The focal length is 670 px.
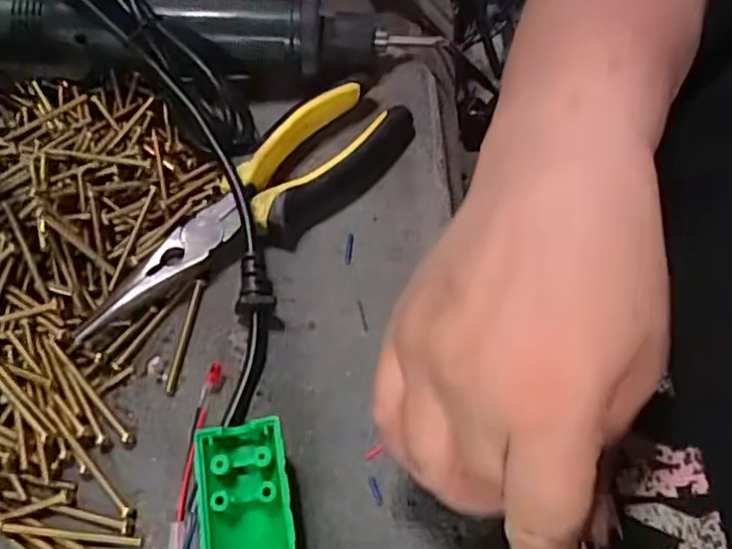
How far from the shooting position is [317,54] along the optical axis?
36.6 cm

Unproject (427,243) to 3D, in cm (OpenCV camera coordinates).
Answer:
(3.0, -1.5, 33.1)

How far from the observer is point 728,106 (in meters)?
0.24

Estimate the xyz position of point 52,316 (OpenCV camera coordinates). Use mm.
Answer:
(-138, 19, 295)

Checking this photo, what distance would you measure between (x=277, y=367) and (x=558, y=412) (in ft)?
0.49

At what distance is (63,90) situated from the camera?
1.202 ft

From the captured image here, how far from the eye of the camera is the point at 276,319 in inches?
12.15

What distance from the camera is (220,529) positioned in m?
0.25

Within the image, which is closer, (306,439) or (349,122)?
(306,439)

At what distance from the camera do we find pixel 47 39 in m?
0.35

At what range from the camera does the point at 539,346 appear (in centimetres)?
17.8

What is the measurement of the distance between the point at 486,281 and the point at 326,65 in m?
0.22

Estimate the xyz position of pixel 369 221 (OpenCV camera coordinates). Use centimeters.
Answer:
(0.2, -2.7, 33.7)

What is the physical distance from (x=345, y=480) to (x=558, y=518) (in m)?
0.12

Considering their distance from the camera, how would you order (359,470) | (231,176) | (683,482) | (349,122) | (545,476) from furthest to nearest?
(349,122) → (231,176) → (359,470) → (683,482) → (545,476)

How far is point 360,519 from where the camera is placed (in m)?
0.27

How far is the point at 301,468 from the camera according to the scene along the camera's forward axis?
27.7 cm

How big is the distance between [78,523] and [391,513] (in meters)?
0.13

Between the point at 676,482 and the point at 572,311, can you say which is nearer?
the point at 572,311

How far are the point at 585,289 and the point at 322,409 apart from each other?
0.14 metres

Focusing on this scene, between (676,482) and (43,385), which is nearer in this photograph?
(676,482)

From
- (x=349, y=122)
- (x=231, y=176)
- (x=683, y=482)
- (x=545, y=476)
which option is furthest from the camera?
(x=349, y=122)

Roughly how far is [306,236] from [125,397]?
0.369ft
